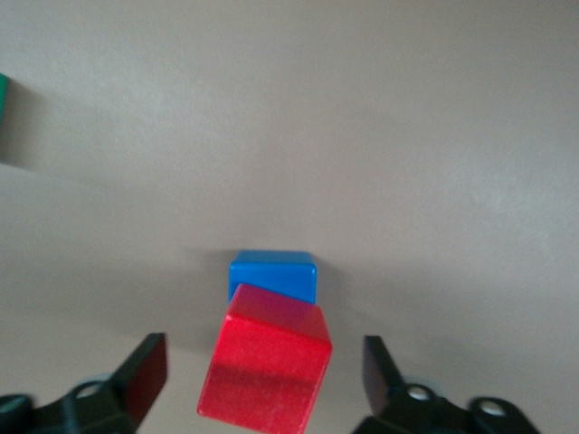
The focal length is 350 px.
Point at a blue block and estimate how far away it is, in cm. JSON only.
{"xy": [271, 273], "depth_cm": 19.9}
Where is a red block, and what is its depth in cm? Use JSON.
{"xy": [266, 367], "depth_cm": 15.1}
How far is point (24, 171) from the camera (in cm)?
23.6
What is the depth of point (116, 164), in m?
0.238
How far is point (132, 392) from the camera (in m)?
0.119
